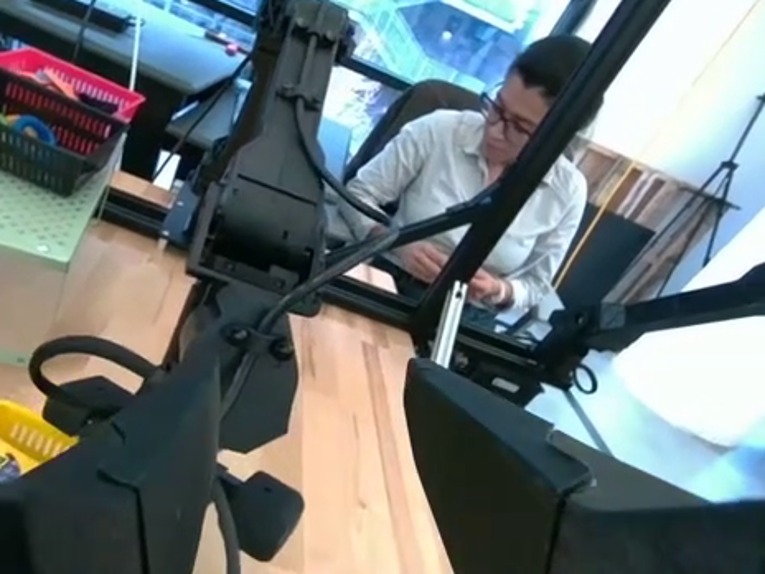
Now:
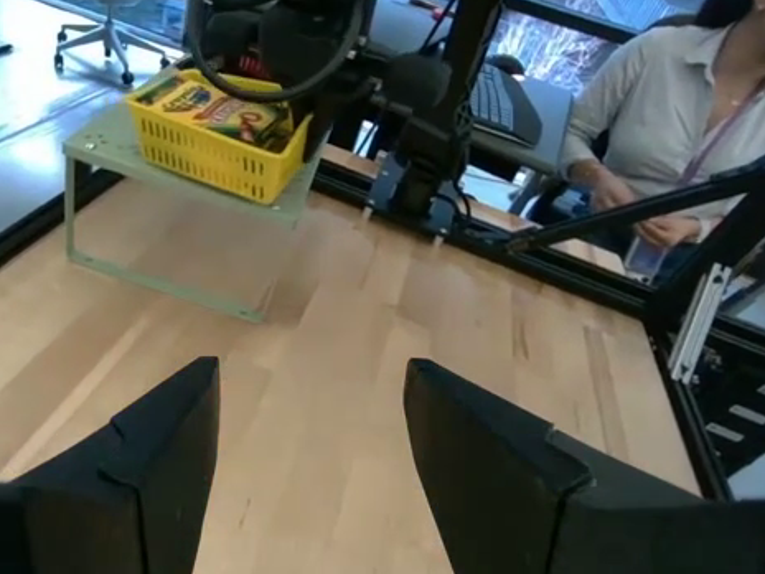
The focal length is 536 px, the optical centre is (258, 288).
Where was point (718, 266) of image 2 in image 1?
[458, 283]
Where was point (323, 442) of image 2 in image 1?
hidden
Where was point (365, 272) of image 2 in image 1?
[159, 306]
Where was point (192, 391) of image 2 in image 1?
on the gripper
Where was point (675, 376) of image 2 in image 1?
hidden
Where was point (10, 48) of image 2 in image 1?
out of view
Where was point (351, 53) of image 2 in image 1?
moved
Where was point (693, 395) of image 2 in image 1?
hidden
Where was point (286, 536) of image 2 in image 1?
out of view
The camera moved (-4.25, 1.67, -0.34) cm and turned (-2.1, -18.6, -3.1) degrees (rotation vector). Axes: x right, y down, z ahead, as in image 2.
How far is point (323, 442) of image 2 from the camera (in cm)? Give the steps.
Same point in image 1: hidden, so can't triangulate
Depth ≈ 49.5 cm
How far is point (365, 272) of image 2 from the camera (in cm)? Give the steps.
Same point in image 1: (159, 306)
Lens distortion: small
Without the rotation = (159, 306) rotated by (2.1, 18.6, 3.1) degrees = (334, 286)
Shift in x = 334 − 365 = -31 px
Pixels from centre = 334 − 258 = 76 px
Depth = (focal length × move right − pixels from centre × move ahead) ÷ shift = (536 × (-4.25) − 76 × (-0.34)) ÷ (-31) = (-2278 − (-25.84)) ÷ (-31) = -2252.16 ÷ (-31) = 72.7 cm
